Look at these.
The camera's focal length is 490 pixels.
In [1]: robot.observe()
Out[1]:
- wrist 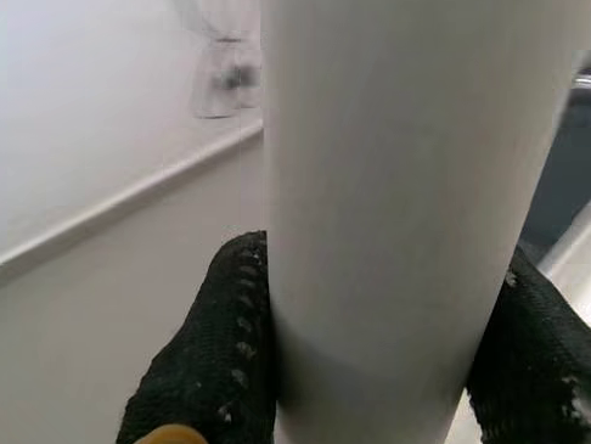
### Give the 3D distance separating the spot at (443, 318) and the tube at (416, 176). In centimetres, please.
approx. 2.0 cm

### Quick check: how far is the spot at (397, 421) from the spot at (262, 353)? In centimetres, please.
approx. 2.3 cm

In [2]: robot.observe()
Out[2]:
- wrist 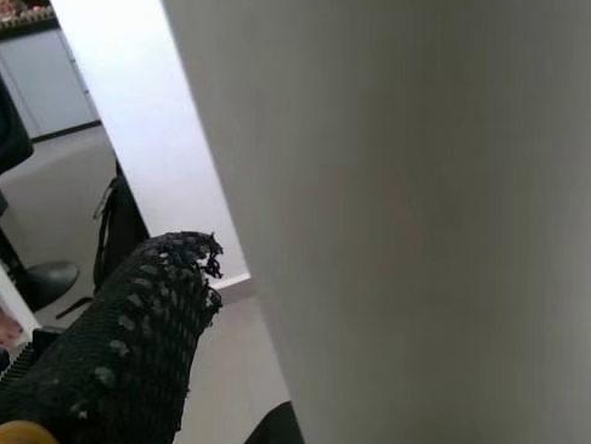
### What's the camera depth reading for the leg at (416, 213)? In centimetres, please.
approx. 5.5 cm

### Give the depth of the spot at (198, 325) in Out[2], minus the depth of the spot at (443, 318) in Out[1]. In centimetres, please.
2.5 cm

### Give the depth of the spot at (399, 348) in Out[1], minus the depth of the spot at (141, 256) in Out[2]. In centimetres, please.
-2.1 cm

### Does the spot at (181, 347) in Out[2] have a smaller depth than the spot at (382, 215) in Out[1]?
no

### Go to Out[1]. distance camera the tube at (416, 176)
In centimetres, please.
approx. 5.2 cm

